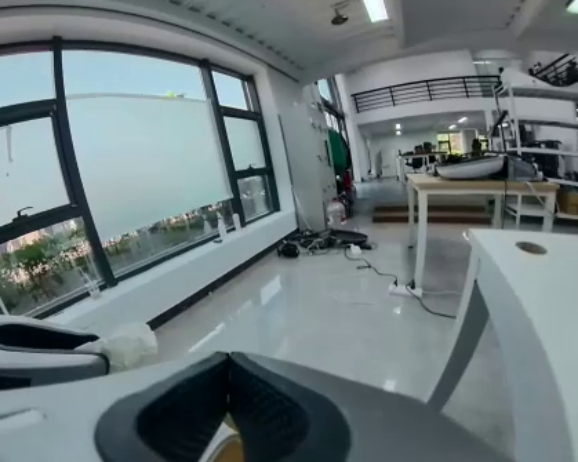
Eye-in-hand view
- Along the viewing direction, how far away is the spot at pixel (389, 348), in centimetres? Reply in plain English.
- The depth of the spot at pixel (389, 348) is 98.5 centimetres.
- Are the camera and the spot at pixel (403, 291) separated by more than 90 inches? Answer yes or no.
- No
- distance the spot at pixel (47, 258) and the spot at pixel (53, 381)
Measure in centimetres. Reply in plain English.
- The spot at pixel (47, 258) and the spot at pixel (53, 381) are 168.0 centimetres apart.
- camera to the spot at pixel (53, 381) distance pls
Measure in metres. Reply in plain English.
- The z-distance from the camera to the spot at pixel (53, 381) is 0.051 metres.
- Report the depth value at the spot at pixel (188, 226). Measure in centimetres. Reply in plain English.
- Measured from the camera, the spot at pixel (188, 226) is 194.6 centimetres away.
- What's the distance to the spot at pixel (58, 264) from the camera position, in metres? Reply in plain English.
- The camera is separated from the spot at pixel (58, 264) by 0.874 metres.
